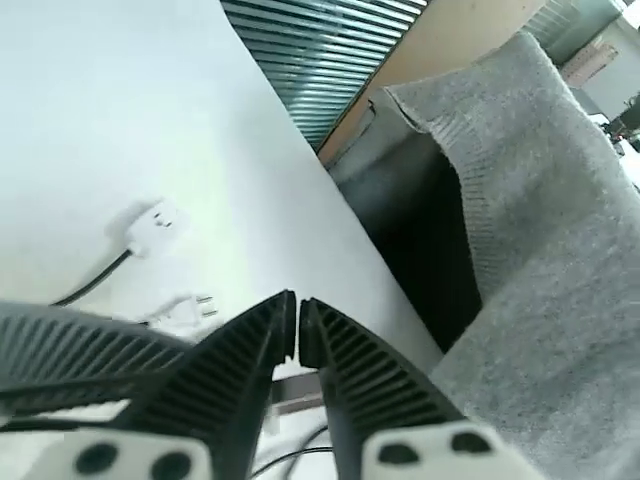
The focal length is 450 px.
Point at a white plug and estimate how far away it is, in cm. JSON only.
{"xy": [156, 229], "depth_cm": 38.6}
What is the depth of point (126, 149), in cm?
41.7
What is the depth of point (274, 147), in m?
0.525
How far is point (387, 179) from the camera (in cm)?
54.9
